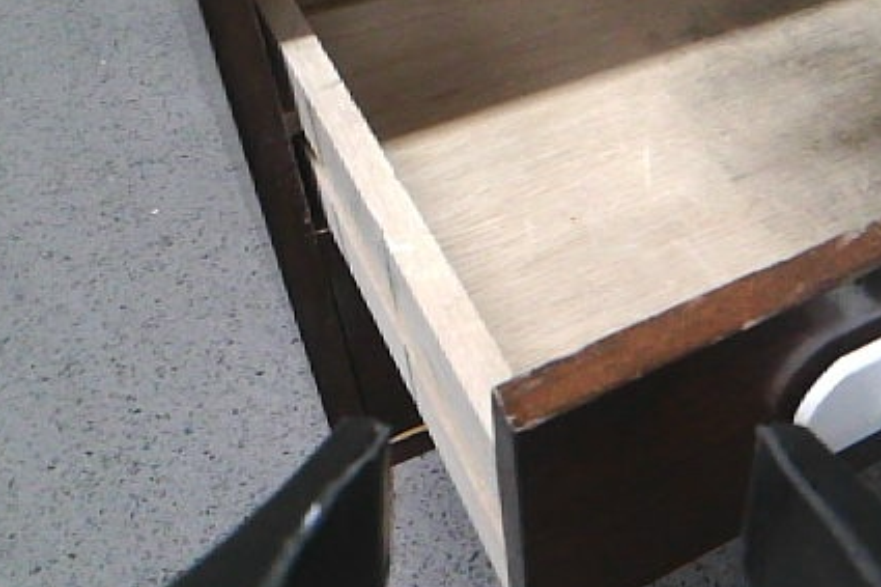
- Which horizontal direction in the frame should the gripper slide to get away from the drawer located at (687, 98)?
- Left
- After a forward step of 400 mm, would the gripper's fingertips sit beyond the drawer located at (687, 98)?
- Yes
